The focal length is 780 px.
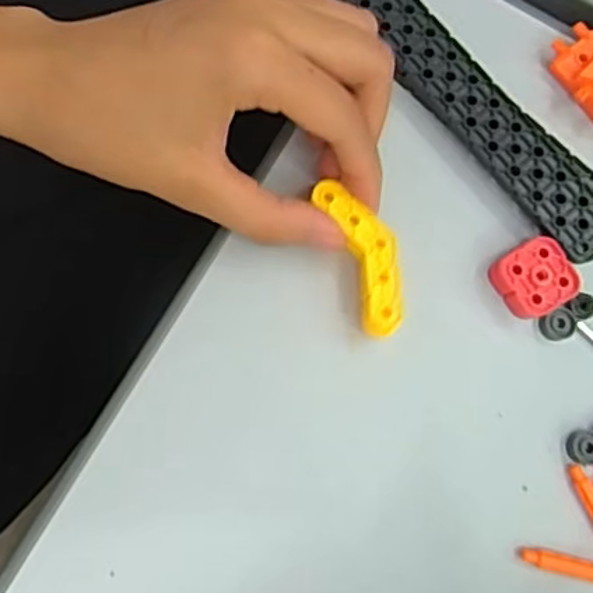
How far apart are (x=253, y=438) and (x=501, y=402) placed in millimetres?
93

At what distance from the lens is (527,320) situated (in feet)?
1.001

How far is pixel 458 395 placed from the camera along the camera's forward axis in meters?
0.299

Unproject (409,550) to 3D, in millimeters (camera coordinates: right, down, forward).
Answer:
(39, 89, 287)

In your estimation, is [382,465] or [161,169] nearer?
[161,169]

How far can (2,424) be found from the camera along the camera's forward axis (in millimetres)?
432

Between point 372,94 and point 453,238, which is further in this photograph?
point 453,238

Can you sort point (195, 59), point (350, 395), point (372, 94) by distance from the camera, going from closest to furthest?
point (195, 59), point (372, 94), point (350, 395)

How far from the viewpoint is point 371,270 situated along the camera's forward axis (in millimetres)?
288

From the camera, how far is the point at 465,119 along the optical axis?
30.6 cm

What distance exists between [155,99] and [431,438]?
0.157 m

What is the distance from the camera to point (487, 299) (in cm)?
30.6

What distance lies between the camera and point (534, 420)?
30.0 cm

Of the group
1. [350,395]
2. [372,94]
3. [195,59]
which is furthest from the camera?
[350,395]

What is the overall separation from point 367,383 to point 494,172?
96 millimetres

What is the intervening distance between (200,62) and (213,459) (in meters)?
0.141

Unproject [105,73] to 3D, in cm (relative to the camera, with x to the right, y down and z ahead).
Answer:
(-6.2, -7.3, 24.6)

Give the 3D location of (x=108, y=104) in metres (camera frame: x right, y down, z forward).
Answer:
(-0.061, -0.062, 0.245)

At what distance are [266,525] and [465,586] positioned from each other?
0.072 m

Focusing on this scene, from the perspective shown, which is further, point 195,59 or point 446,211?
point 446,211

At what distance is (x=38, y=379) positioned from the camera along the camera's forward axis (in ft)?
1.431

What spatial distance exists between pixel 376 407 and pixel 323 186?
0.084 meters

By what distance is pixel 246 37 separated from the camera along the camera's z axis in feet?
0.771
